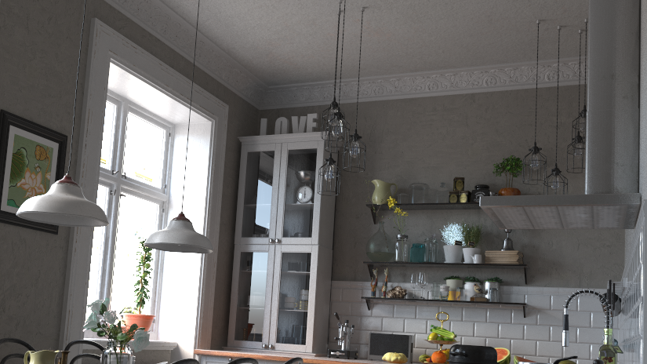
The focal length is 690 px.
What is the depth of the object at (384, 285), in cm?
585.2
